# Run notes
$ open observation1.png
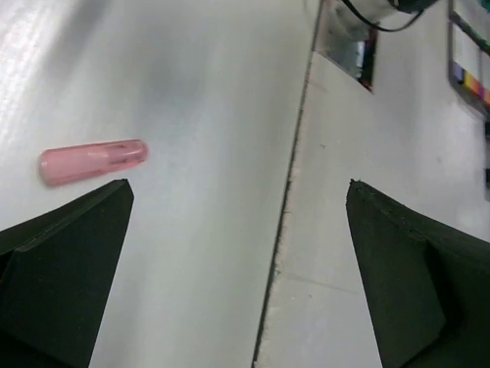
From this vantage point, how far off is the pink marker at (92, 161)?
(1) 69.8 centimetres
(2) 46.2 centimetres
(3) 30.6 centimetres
3
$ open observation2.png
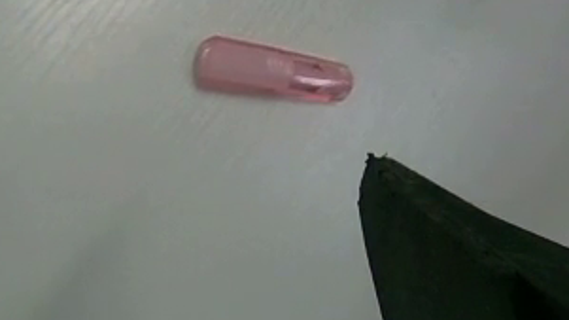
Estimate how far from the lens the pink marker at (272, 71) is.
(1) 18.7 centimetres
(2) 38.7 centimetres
2
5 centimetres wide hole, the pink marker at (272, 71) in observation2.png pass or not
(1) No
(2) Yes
2
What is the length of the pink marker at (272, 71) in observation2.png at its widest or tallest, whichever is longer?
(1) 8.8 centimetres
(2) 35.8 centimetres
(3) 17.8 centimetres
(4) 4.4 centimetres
1
